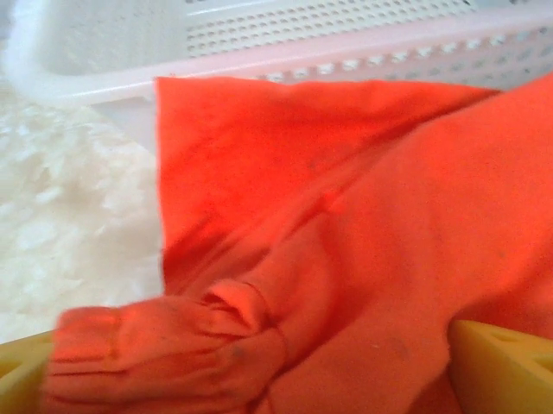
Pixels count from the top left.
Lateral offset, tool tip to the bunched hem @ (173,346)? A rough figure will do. 2 cm left
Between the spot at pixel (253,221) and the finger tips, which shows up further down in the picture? the finger tips
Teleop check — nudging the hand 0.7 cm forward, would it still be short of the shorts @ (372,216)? yes
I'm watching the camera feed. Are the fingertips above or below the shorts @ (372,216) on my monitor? below
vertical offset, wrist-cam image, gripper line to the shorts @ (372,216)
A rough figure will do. 3 cm up
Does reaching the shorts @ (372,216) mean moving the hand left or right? right
